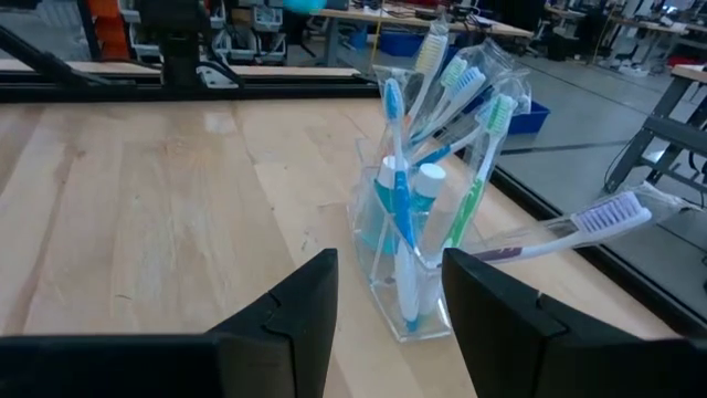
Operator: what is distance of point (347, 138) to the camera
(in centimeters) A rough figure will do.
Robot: Maybe 54 cm.
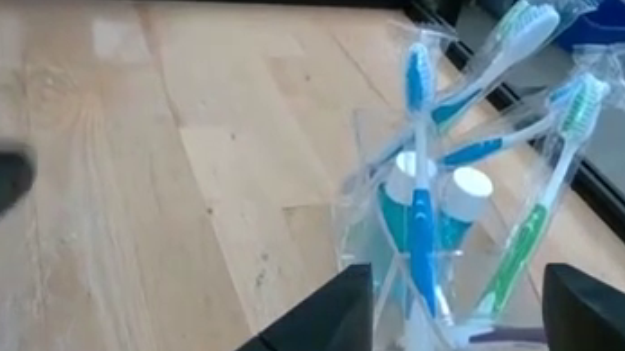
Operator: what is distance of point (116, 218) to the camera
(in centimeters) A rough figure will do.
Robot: Maybe 37 cm.
